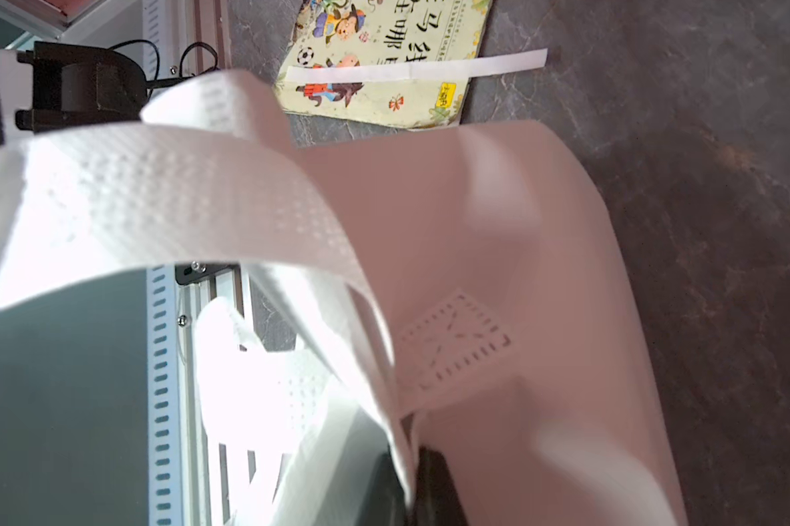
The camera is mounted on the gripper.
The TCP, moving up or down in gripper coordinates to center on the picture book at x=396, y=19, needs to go 6 centimetres up.
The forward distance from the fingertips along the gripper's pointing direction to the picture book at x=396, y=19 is 34 centimetres.
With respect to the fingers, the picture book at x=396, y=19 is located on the left.
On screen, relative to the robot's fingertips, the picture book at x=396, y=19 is higher.
